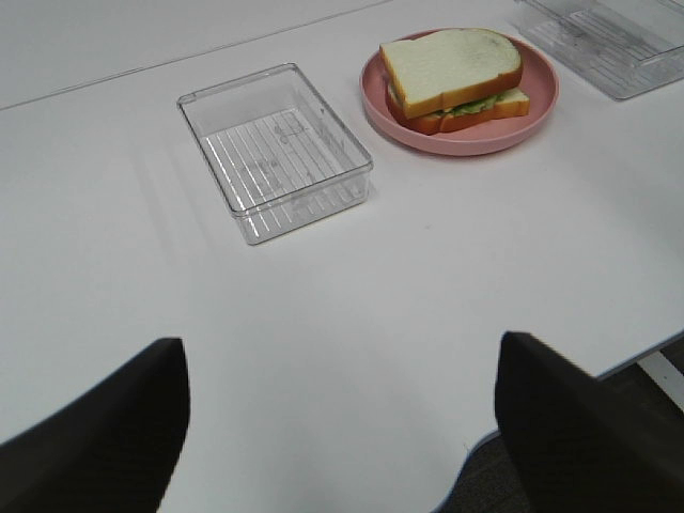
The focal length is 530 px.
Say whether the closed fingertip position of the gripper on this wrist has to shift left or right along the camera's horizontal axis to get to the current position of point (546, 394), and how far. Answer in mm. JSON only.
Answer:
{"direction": "right", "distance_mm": 37}

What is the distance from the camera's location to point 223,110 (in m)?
0.569

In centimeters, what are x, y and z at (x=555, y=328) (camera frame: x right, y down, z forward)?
(16.3, 7.2, 40.2)

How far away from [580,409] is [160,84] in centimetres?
65.2

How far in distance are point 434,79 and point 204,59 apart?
0.315m

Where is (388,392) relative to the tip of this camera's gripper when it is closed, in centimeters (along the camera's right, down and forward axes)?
(3.4, 8.1, 25.4)

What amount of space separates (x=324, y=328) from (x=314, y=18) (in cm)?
49.3

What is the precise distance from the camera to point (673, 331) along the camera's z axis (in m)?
0.396

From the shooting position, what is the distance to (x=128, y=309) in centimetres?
43.4

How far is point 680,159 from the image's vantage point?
1.694ft

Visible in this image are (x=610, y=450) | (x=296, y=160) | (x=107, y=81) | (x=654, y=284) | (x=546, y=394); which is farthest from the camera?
(x=107, y=81)

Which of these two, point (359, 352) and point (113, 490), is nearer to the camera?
point (113, 490)

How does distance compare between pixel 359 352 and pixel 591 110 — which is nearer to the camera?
pixel 359 352

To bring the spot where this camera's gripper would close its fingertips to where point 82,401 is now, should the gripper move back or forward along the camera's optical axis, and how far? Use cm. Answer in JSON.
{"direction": "back", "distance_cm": 3.2}

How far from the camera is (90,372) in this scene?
0.398m

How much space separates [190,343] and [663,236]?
40.3cm

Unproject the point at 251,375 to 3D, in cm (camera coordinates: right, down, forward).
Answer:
(-6.5, 10.5, 38.9)

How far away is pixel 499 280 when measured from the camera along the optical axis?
0.434m

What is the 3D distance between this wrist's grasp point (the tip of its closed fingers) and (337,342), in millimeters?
287

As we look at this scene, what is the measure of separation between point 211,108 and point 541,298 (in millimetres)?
376

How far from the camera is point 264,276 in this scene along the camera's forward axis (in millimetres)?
449

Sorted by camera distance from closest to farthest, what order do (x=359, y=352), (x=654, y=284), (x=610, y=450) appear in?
(x=610, y=450) < (x=359, y=352) < (x=654, y=284)

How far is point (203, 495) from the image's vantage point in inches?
13.28

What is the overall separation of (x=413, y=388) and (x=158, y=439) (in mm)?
297

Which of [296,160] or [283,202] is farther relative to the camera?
[296,160]

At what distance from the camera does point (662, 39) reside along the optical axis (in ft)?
1.997

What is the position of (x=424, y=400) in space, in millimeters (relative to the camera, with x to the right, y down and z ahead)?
(59, 117, 370)
